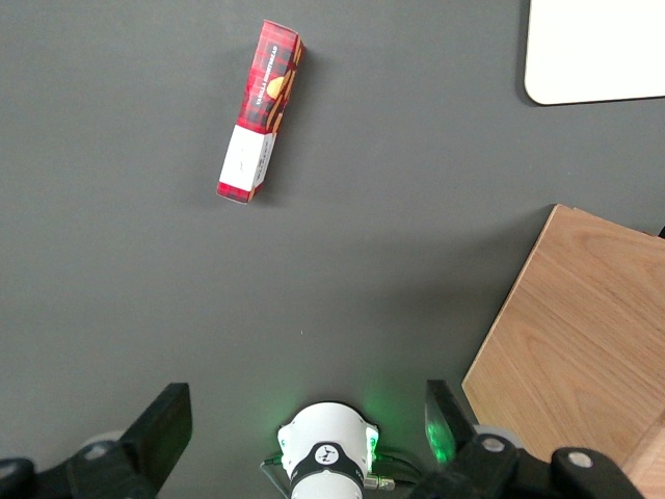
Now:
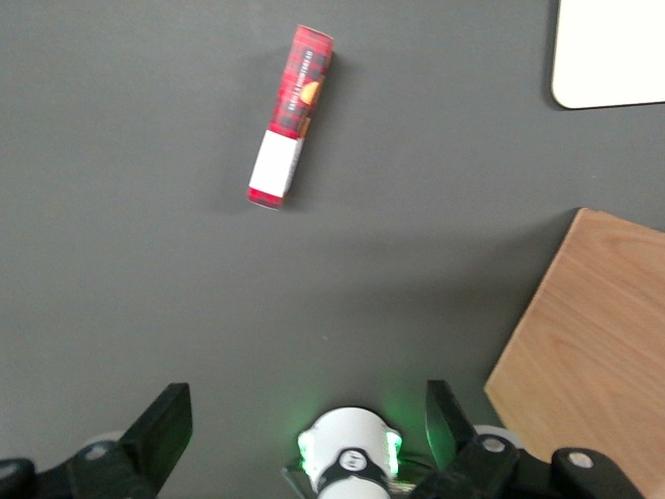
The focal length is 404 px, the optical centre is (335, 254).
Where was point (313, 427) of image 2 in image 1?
[292, 422]
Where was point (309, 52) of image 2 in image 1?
[274, 47]
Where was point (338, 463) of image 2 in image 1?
[312, 456]
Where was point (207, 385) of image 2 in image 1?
[186, 379]
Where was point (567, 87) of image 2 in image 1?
[540, 84]
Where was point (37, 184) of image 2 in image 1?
[14, 178]
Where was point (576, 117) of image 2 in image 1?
[549, 114]
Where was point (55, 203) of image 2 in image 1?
[32, 197]
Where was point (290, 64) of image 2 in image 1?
[256, 59]
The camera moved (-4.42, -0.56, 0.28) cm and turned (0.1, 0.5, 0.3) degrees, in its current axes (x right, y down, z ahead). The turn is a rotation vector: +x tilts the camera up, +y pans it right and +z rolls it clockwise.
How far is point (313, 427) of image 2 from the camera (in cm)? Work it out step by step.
Same point in image 1: (292, 422)
Lens distortion: small
With the camera's turn undone = (292, 422) rotated by (-0.1, -0.5, -0.3) degrees = (289, 423)
Parallax in x = 289 − 313 = -24 px
Pixels from centre = 289 − 335 = -46 px
Depth = (focal length × move right − pixels from centre × move ahead) ÷ parallax = (404 × (-4.42) − (-46) × 0.28) ÷ (-24) = (-1785.68 − (-12.88)) ÷ (-24) = -1772.8 ÷ (-24) = 73.9 cm
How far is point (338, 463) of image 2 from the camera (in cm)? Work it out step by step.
Same point in image 1: (312, 456)
Lens distortion: small
With the camera's turn undone = (312, 456) rotated by (-0.1, -0.5, -0.3) degrees = (310, 457)
Parallax in x = 310 − 338 = -28 px
Pixels from centre = 310 − 335 = -25 px
Depth = (focal length × move right − pixels from centre × move ahead) ÷ parallax = (404 × (-4.42) − (-25) × 0.28) ÷ (-28) = (-1785.68 − (-7)) ÷ (-28) = -1778.68 ÷ (-28) = 63.5 cm
